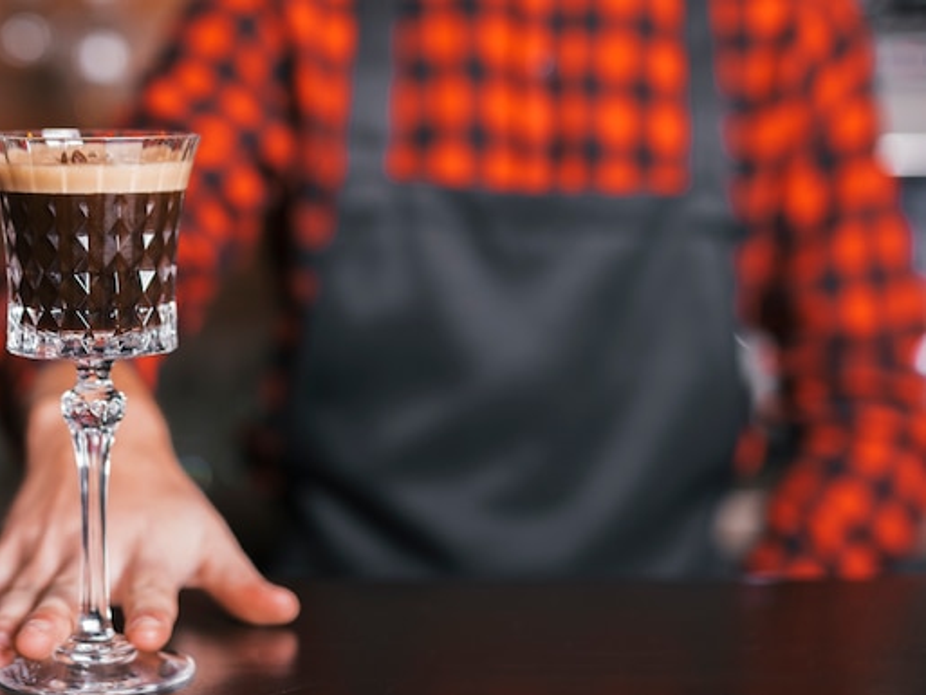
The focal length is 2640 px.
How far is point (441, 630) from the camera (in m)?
0.956
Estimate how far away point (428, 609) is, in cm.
98.6
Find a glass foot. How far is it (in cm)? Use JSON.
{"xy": [98, 676], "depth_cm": 89.9}
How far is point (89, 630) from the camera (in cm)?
92.5
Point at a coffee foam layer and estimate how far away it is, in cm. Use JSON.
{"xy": [91, 177], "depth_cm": 90.0}
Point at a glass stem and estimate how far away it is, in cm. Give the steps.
Pixel: (94, 477)
Edge pixels: (94, 361), (94, 639)
Size in pixels = 639 - 361 = 278 px
Physical size ≈ 9.7 cm
Depth = focal length * physical size / size in pixels = 2640 * 9.7 / 278 = 92.1 cm
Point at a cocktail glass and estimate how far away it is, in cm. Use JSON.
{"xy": [89, 324], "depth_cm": 91.1}
